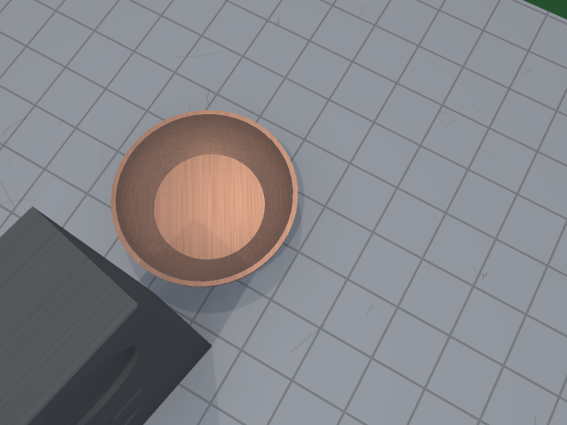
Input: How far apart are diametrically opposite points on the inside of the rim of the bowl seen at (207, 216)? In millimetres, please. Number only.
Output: 82
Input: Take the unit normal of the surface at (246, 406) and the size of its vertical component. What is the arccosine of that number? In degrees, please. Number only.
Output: 0
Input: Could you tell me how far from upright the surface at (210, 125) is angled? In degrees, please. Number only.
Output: 32
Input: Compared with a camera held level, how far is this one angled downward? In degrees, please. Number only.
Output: 72
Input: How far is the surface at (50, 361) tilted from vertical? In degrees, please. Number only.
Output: 90
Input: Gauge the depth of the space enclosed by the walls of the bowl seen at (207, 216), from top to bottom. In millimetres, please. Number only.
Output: 17
